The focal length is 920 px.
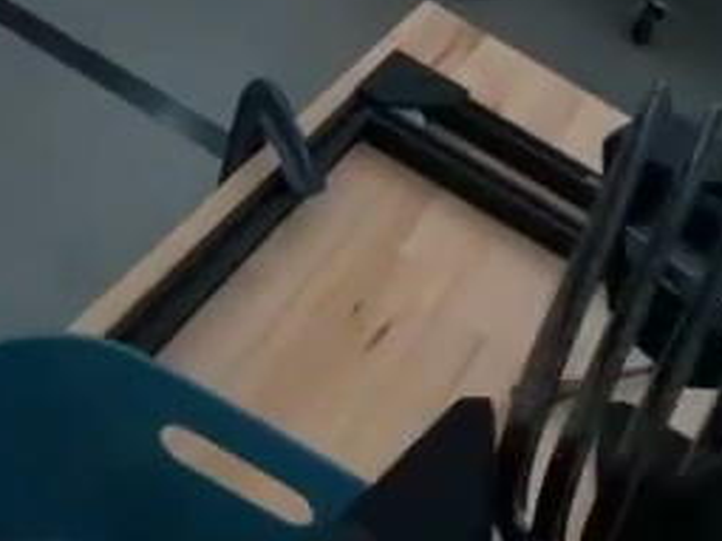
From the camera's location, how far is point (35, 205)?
1.579 meters

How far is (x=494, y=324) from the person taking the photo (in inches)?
20.77

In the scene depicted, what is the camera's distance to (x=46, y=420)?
33.7 centimetres

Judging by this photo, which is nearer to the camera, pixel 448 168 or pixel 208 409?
pixel 208 409

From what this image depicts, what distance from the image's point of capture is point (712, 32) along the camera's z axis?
2.570 meters

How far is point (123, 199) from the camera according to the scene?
163.7 centimetres

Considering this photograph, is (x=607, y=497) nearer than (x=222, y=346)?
Yes

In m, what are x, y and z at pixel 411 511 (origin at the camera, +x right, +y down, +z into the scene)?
(0.004, 0.020, 0.074)

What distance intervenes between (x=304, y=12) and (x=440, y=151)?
165.2 centimetres

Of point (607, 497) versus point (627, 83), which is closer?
point (607, 497)

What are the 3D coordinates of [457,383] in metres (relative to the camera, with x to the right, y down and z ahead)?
(0.053, 0.061, 0.493)

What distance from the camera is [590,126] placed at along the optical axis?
67.8cm

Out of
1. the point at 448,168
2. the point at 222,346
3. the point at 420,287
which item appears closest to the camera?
the point at 222,346

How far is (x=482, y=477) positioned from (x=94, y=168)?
1666mm

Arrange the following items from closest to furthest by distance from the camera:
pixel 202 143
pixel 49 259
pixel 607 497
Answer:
1. pixel 607 497
2. pixel 49 259
3. pixel 202 143

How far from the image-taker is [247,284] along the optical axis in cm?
49.7

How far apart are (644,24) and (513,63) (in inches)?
74.22

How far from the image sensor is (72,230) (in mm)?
1565

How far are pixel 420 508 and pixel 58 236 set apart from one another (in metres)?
1.555

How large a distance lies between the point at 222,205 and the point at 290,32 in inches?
65.06

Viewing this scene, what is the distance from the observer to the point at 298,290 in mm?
503

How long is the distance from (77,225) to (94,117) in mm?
272

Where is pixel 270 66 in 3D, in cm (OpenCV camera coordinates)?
(-18.4, -42.9, 198.5)
